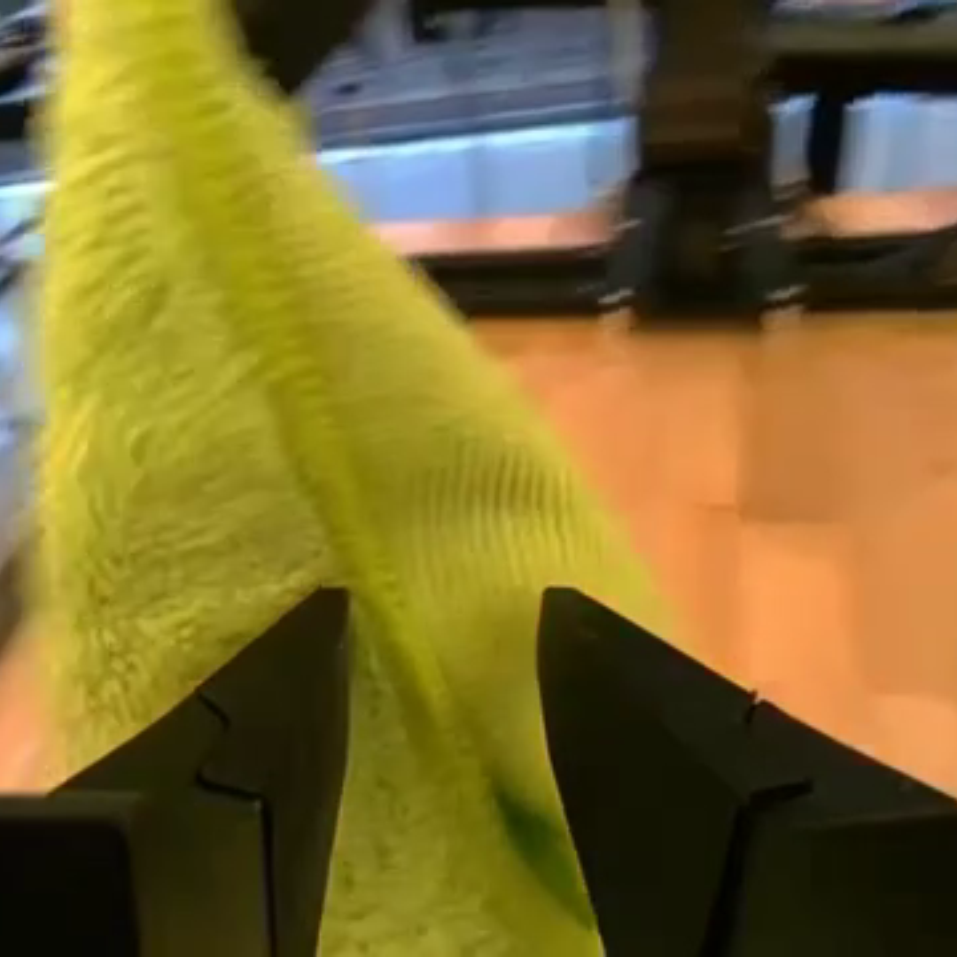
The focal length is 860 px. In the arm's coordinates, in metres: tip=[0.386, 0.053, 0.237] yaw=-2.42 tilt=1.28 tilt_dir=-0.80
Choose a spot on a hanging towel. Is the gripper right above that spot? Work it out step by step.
Hanging towel: pixel (232, 424)
Going straight down, the gripper lands at: (456, 667)
Offset right in the image ≈ -0.023 m
Offset up in the image ≈ 0.013 m
Image right, in the arm's axes = (cos(yaw), sin(yaw)) = (cos(-2.42), sin(-2.42)) = (-0.751, -0.661)
Image up, in the arm's axes = (-sin(yaw), cos(yaw)) = (0.661, -0.751)
Move = offset right × image right + offset up × image up = -0.023 × (-0.751, -0.661) + 0.013 × (0.661, -0.751) = (0.026, 0.005) m
Goal = tip + move = (0.386, 0.053) + (0.026, 0.005) = (0.412, 0.058) m
Length of the move = √(0.026² + 0.005²) = 0.026 m
Lined up (within 0.02 m)? 0.026 ≥ 0.02, so no
